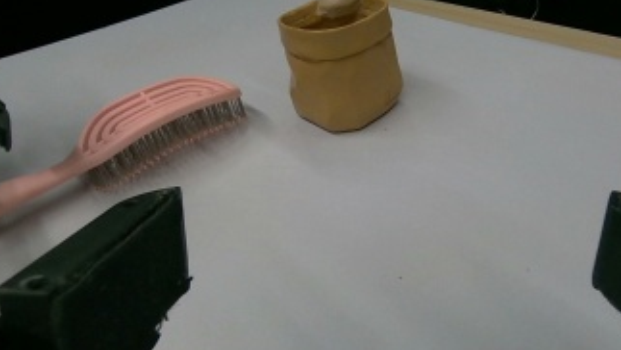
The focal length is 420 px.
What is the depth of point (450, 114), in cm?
30.7
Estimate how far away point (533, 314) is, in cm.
18.2
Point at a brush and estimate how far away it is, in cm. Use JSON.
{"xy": [179, 110], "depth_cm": 28.4}
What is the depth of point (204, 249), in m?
0.231
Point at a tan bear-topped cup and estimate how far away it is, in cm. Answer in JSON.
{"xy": [325, 52], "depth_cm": 26.2}
